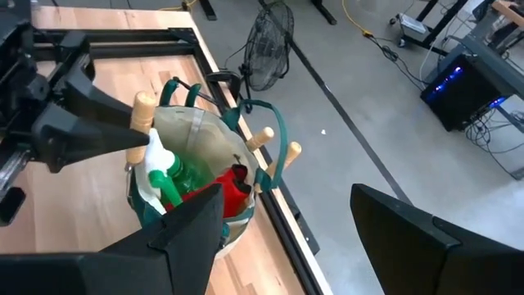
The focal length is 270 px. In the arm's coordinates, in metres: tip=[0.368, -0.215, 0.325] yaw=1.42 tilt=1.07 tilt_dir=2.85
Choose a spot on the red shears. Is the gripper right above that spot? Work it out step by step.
Red shears: at (234, 196)
Spot straight below the gripper: below the picture
Gap right in the picture: about 0.000 m
Gap up in the picture: about 0.104 m
Picture right, in the arm's axes = (cos(yaw), sin(yaw)) = (cos(1.42), sin(1.42)) = (0.150, 0.989)
Picture up, in the arm's axes = (-sin(yaw), cos(yaw)) = (-0.989, 0.150)
Move = gap right * picture right + gap up * picture up = 0.000 * (0.150, 0.989) + 0.104 * (-0.989, 0.150) = (-0.103, 0.016) m
New position = tip + move = (0.368, -0.215) + (-0.103, 0.016) = (0.265, -0.199) m
Length of the move = sqrt((-0.103)^2 + 0.016^2) = 0.104 m
Lined up (within 0.02 m)? 0.104 >= 0.02, so no
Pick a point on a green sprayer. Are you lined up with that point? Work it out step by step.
Green sprayer: at (165, 175)
Spot straight below the gripper: below the picture
Gap right in the picture: about -0.079 m
Gap up in the picture: about 0.102 m
Picture right, in the arm's axes = (cos(yaw), sin(yaw)) = (cos(1.42), sin(1.42)) = (0.150, 0.989)
Picture up, in the arm's axes = (-sin(yaw), cos(yaw)) = (-0.989, 0.150)
Move = gap right * picture right + gap up * picture up = -0.079 * (0.150, 0.989) + 0.102 * (-0.989, 0.150) = (-0.113, -0.063) m
New position = tip + move = (0.368, -0.215) + (-0.113, -0.063) = (0.255, -0.278) m
Length of the move = sqrt((-0.113)^2 + (-0.063)^2) = 0.129 m
Lined up (within 0.02 m)? 0.129 >= 0.02, so no
